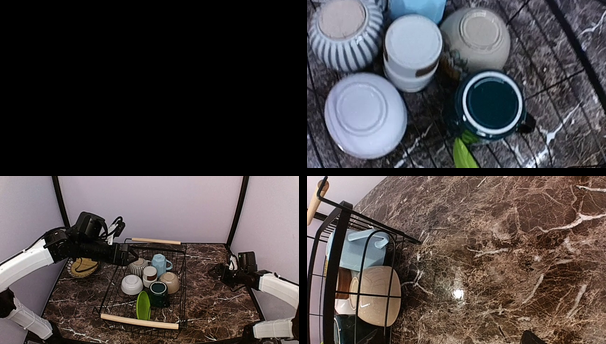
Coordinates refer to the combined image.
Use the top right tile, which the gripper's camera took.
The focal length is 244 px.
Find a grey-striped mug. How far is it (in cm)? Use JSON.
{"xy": [345, 32], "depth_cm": 23.7}
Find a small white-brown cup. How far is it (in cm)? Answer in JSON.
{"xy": [413, 51], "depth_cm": 25.2}
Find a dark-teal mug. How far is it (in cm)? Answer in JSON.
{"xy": [491, 107], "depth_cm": 26.2}
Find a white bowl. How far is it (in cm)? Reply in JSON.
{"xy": [364, 114], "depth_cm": 24.1}
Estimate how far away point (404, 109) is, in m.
0.280
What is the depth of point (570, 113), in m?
0.422
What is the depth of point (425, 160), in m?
0.318
